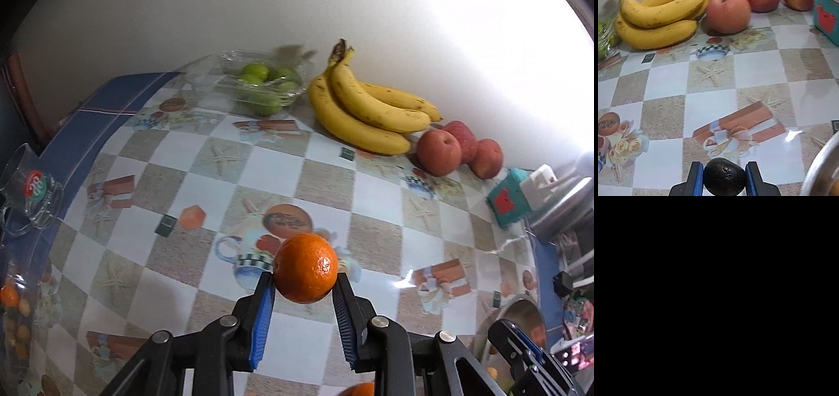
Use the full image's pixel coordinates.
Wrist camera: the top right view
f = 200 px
**Question:** The steel bowl at 832,153 and the point at 644,192: distance in centimetres?
**Answer:** ~20.9 cm

**Question:** How far do you reckon the point at 651,43 is from the point at 739,46 in centimetres?
**Answer:** ~15.2 cm

**Question:** What depth would a depth sensor at the camera report for the steel bowl at 832,153 in centimetres?
**Answer:** ~16.3 cm

**Question:** does the camera sit more than 11 cm from the point at 644,192
Yes or no?
**Answer:** yes

**Question:** What's the range from the camera to the point at 696,9 in centimetres?
**Answer:** ~32.0 cm

